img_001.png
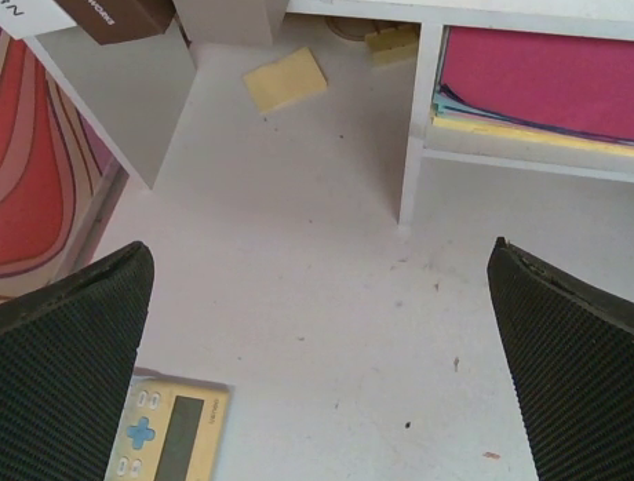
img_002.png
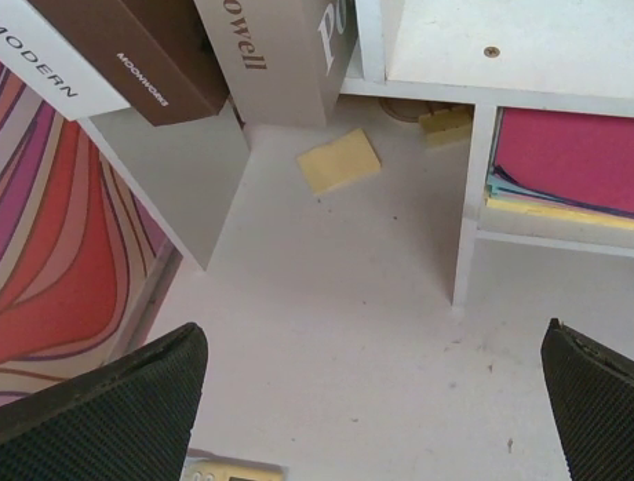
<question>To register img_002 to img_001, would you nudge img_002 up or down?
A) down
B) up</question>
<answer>B) up</answer>
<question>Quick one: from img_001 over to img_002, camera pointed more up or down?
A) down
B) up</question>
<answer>B) up</answer>
